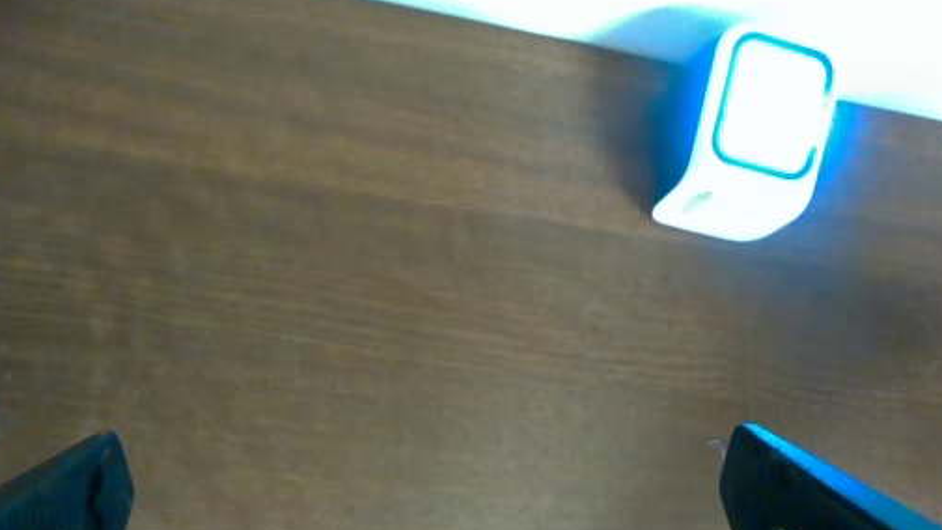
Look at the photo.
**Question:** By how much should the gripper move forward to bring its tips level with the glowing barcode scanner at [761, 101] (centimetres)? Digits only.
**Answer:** 31.7

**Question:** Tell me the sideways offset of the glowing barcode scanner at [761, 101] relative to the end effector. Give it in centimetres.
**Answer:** right: 21.0

